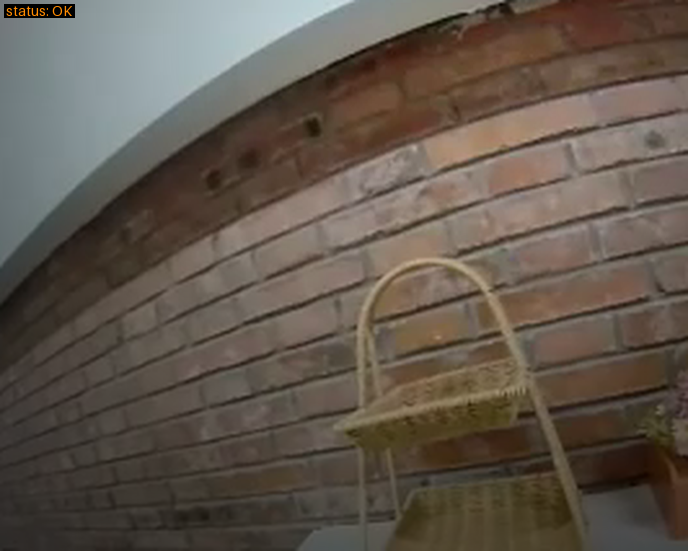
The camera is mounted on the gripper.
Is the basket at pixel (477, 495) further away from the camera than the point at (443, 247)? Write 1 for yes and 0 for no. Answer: 0
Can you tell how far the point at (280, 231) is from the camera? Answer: 632 millimeters, roughly.
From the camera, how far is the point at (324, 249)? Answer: That's 602 millimeters.
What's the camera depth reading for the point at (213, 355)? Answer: The depth is 667 millimeters.
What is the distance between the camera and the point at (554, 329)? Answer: It's roughly 471 millimeters from the lens.
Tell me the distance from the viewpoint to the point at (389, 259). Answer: That's 563 millimeters.
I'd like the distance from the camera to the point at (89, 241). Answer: About 820 millimeters.
